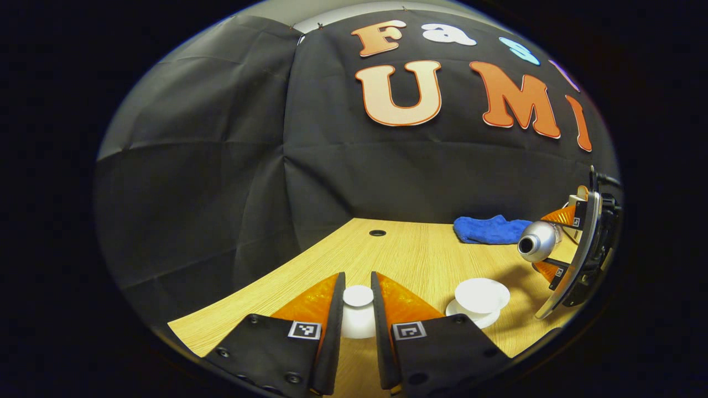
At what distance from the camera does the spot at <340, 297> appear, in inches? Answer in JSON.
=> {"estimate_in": 4.0}
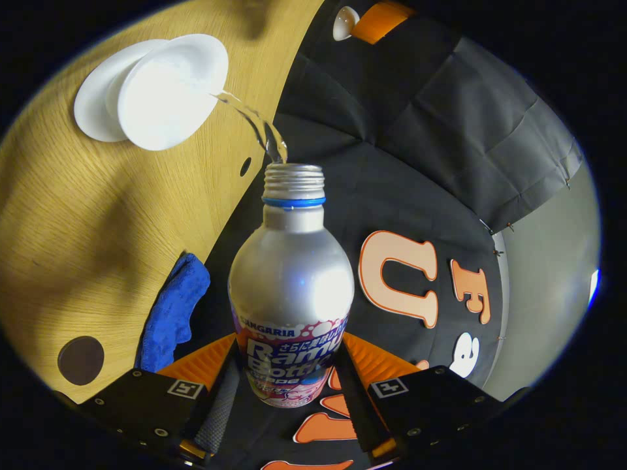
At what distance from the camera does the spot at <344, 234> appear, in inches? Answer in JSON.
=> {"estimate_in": 20.7}
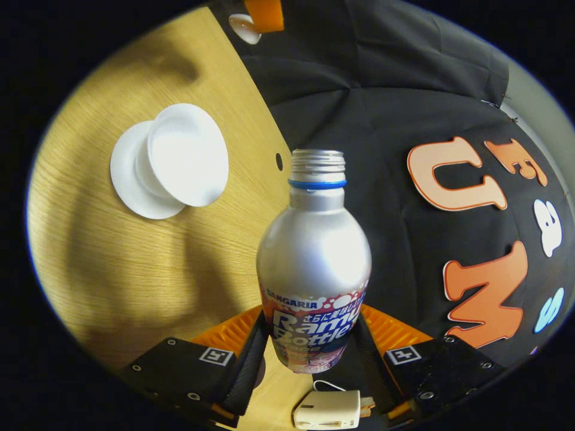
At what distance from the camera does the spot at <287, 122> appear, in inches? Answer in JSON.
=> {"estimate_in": 22.4}
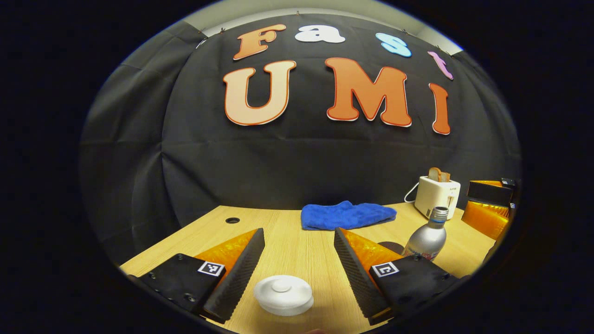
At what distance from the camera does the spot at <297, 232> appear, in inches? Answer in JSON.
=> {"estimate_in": 16.9}
